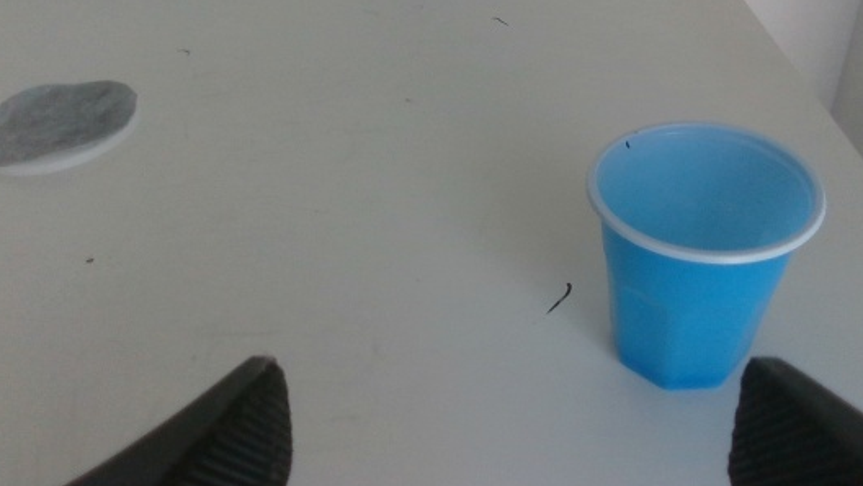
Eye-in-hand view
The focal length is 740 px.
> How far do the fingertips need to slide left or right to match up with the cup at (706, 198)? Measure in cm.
right: 8
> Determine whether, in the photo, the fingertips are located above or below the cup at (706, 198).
below
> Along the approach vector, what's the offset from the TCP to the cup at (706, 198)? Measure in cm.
15
